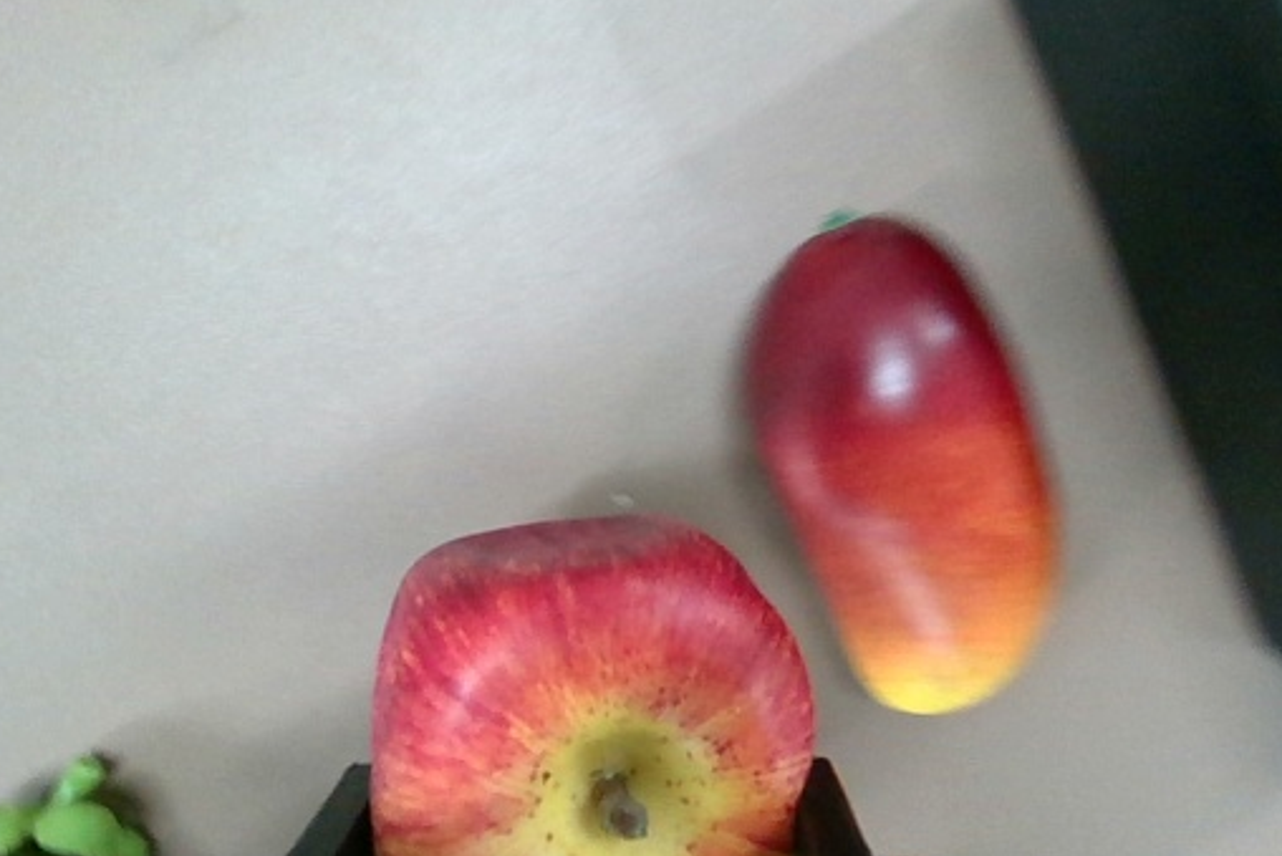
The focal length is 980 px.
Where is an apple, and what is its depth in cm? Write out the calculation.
Pixel: (591, 708)
Endpoints: (374, 761), (808, 761)
Size in pixels = 808 - 374 = 434 px
Real size ≈ 6.2 cm
Distance from the camera = focal length × real size / size in pixels = 980 × 6.2 / 434 = 14.0 cm
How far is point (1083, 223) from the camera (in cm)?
26.5
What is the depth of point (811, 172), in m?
0.253
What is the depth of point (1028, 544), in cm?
22.4
